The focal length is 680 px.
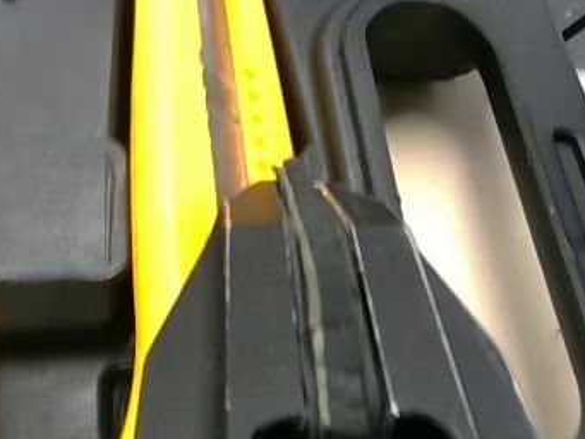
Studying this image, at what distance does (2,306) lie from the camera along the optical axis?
4.26 inches

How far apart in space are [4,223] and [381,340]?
77 mm

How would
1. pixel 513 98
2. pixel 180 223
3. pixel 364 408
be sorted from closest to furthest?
pixel 364 408 < pixel 180 223 < pixel 513 98

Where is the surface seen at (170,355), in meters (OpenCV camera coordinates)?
(-0.011, 0.013, 0.062)

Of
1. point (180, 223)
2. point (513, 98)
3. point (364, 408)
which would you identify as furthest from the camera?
point (513, 98)

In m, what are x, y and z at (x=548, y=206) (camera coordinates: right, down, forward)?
(0.050, -0.002, 0.133)

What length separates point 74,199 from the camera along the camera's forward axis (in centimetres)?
11.6

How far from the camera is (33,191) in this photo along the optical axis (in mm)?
116

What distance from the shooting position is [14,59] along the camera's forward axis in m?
0.131

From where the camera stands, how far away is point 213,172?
0.109 metres

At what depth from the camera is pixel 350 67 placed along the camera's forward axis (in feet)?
0.449

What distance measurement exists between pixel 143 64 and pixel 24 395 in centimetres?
6.1

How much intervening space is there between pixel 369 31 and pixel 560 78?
4.3 centimetres

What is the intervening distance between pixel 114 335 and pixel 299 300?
6.1cm

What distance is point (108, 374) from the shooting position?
11.1 cm

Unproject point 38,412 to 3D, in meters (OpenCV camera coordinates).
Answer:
(-0.041, 0.031, 0.105)

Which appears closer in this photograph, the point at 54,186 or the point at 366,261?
the point at 366,261

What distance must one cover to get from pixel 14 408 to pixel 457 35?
12.2 centimetres

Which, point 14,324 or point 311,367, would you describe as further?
point 14,324

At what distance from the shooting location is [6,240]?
0.110m

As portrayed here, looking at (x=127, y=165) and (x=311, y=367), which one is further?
(x=127, y=165)

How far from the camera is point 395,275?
6.7cm
